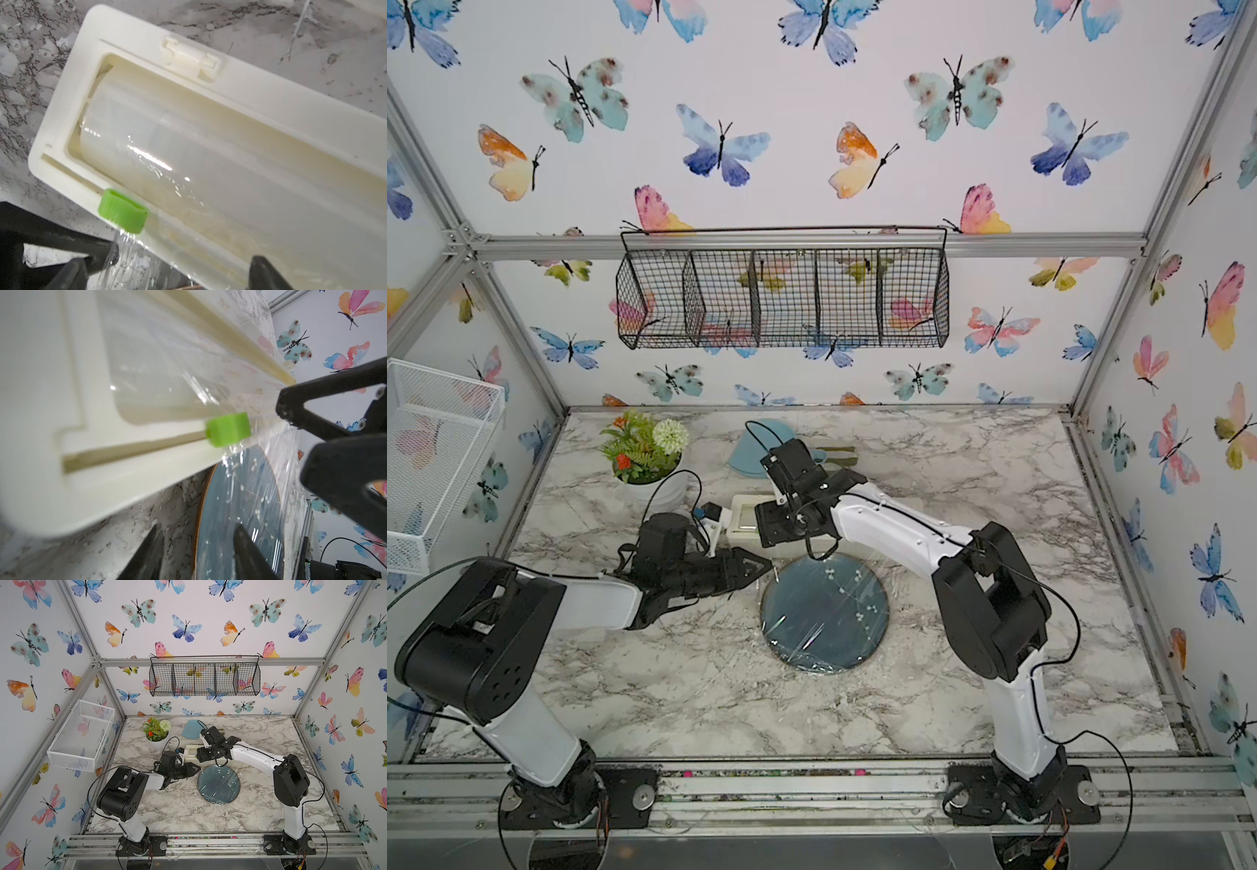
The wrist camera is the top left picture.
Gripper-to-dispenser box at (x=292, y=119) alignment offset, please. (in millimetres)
right 54; up 41

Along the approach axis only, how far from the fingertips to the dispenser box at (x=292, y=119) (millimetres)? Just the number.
37

